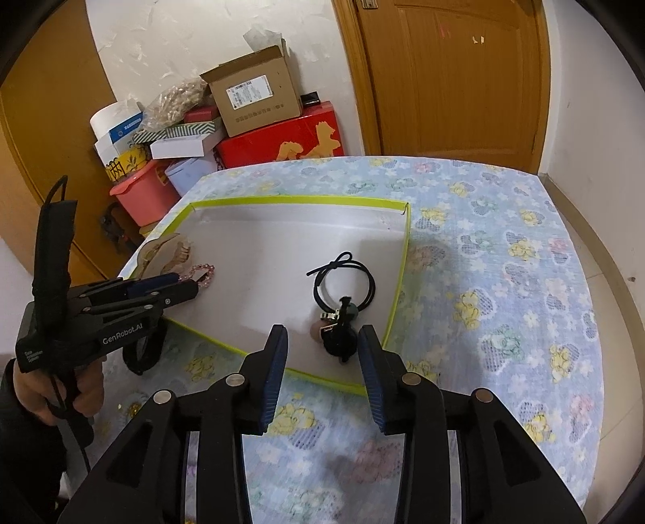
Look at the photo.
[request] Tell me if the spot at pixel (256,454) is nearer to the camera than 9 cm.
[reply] Nope.
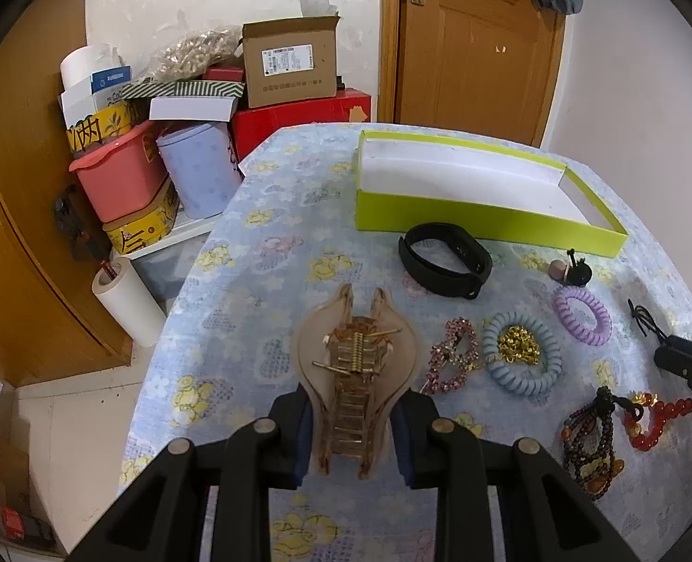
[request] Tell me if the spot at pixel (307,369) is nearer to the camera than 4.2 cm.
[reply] Nope.
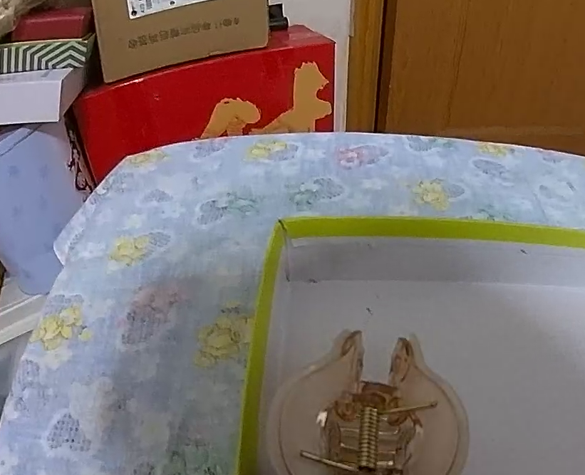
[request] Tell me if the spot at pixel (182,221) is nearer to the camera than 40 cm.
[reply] Yep.
